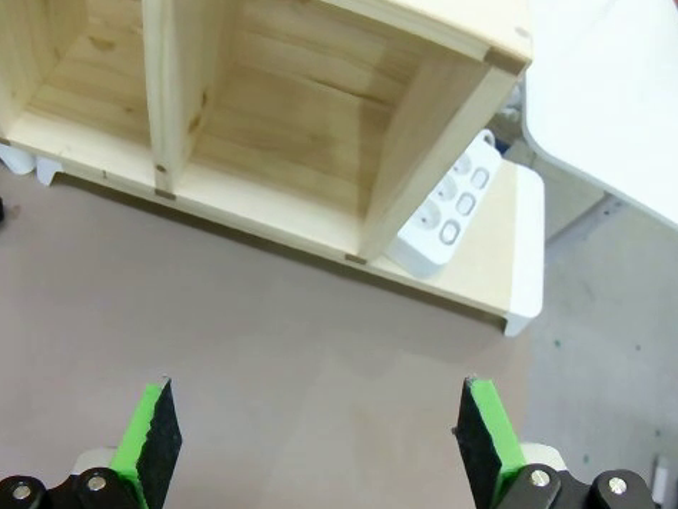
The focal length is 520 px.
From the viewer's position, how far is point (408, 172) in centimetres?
37.4

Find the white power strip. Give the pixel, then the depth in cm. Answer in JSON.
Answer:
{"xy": [449, 213], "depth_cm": 50.0}

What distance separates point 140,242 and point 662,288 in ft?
6.975

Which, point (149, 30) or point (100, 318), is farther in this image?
point (100, 318)

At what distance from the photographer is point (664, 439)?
1.623m

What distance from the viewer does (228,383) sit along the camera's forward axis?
1.518ft

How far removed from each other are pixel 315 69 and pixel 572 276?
1571mm

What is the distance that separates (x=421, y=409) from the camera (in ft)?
1.644

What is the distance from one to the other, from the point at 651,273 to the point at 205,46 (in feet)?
6.943

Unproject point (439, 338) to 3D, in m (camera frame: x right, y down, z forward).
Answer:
(0.107, 0.089, 0.540)

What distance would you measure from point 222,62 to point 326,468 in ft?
1.293

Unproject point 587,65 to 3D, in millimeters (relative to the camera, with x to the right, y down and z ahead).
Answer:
(482, -362, 878)

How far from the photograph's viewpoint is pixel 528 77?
793 mm

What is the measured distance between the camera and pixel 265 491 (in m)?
0.431

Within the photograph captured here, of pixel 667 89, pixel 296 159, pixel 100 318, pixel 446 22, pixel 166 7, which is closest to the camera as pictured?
pixel 446 22

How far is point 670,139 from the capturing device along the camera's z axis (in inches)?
34.20

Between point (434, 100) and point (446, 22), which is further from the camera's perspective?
point (434, 100)

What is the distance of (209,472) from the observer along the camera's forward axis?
425 mm
